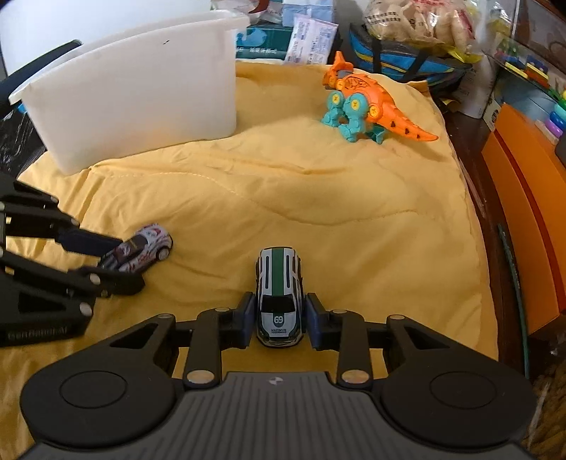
measured depth of pixel 66,222 ... 138 millimeters
range to pixel 326,404 ... 48 millimeters
foreground pick, pixel 431,324 vs pixel 206,201 ... pixel 431,324
